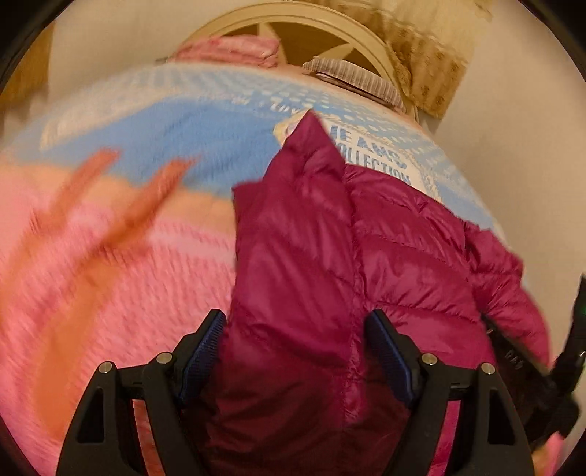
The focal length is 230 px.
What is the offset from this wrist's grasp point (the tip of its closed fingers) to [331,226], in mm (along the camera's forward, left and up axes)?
(0, -21, 49)

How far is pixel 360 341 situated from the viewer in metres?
0.11

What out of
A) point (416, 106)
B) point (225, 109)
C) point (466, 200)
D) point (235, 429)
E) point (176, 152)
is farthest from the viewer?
point (416, 106)

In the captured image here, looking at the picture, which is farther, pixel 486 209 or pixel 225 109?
pixel 486 209

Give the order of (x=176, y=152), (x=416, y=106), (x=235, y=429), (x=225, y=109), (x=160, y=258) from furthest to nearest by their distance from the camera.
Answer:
(x=416, y=106) → (x=225, y=109) → (x=176, y=152) → (x=160, y=258) → (x=235, y=429)

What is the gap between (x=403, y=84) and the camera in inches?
42.85

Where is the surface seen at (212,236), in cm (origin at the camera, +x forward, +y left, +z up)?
(15.6, 6.0, 1.0)

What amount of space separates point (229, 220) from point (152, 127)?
0.22 meters

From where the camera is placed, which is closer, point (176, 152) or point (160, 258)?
point (160, 258)

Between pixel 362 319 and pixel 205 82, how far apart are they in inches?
24.85

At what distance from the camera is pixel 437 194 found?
1.198 ft

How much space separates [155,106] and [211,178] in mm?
266

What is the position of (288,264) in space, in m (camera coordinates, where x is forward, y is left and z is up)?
(0.112, 0.004, -0.007)

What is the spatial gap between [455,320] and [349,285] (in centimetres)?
7.7

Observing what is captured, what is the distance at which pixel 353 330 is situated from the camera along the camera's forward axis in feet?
0.35

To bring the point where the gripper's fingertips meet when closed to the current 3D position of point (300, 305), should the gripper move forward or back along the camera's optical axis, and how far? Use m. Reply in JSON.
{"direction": "back", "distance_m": 0.027}

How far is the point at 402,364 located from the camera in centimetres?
6.7

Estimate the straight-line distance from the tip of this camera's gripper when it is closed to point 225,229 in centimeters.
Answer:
8.1

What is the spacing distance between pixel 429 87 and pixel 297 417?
1.81 meters

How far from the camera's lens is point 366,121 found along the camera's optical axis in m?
0.53

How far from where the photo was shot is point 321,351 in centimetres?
9.7

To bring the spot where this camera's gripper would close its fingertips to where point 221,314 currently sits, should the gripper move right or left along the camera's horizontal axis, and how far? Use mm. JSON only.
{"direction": "left", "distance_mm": 36}

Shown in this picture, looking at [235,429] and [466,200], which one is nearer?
[235,429]

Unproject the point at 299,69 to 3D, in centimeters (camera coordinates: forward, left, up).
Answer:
(98.7, -2.0, 104.7)

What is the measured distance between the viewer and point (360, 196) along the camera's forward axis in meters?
0.17

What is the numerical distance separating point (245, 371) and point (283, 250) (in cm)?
6.2

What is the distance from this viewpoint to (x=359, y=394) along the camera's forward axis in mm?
91
